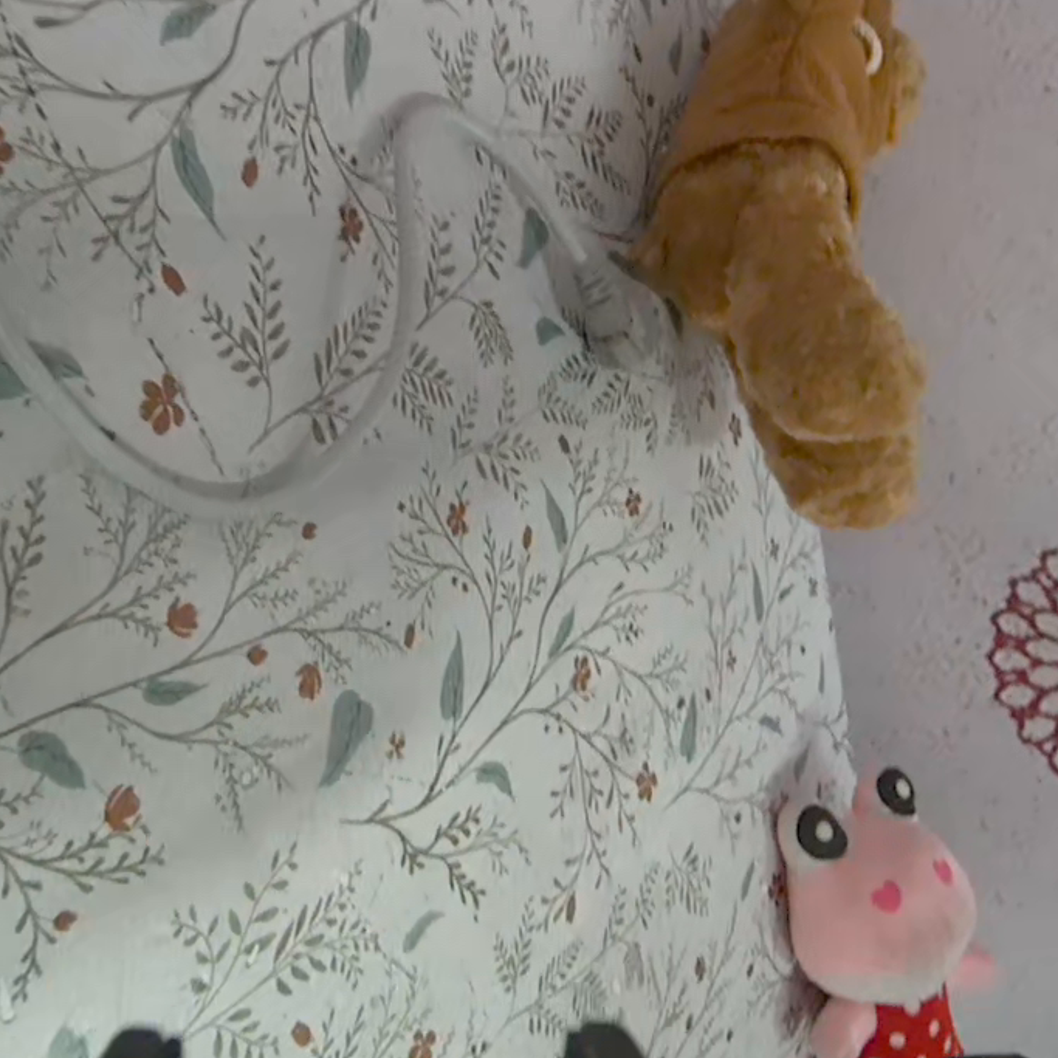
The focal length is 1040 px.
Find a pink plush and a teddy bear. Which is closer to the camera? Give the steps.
Pink plush: pixel (875, 875), depth ≈ 58.1 cm
Teddy bear: pixel (814, 68), depth ≈ 50.3 cm
Compare the depths: 50.3 < 58.1
Closer: teddy bear
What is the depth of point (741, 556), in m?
0.557
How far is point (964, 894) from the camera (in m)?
0.582
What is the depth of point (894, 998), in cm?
58.3
